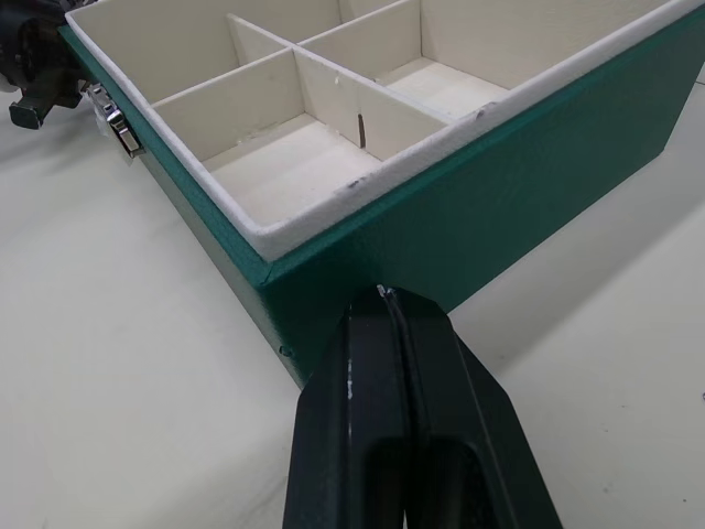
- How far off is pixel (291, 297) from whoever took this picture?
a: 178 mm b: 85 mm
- b
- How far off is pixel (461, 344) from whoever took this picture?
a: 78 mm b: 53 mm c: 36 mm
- a
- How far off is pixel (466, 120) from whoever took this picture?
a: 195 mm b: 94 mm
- b
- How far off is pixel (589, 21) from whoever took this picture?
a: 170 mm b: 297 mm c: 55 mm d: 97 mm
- a
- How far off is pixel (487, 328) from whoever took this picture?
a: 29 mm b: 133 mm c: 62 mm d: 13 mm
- b
